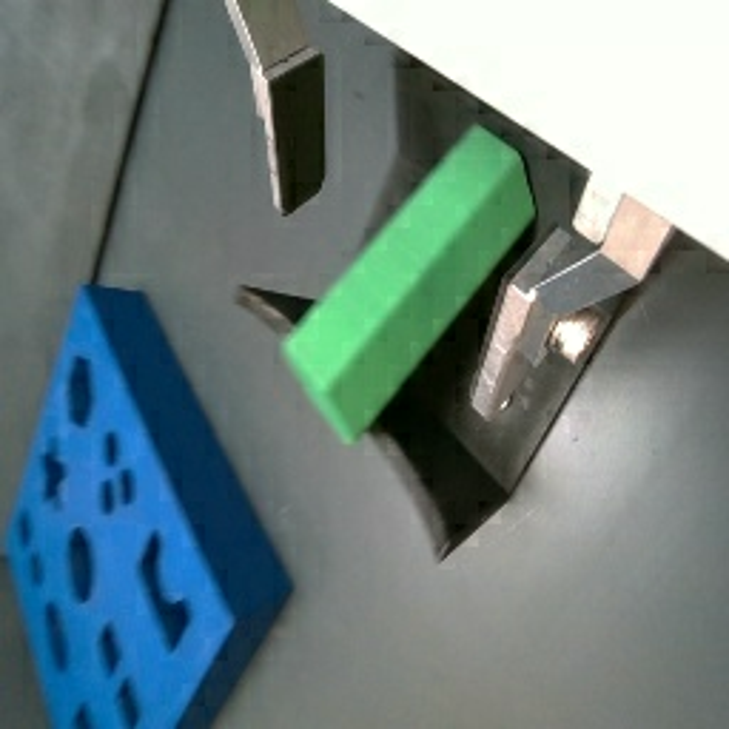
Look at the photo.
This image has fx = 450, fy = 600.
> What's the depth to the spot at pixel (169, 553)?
about 0.266 m
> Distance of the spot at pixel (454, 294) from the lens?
about 0.165 m
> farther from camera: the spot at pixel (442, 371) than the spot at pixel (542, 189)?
yes
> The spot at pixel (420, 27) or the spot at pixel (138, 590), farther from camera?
the spot at pixel (138, 590)
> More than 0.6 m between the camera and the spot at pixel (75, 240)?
no
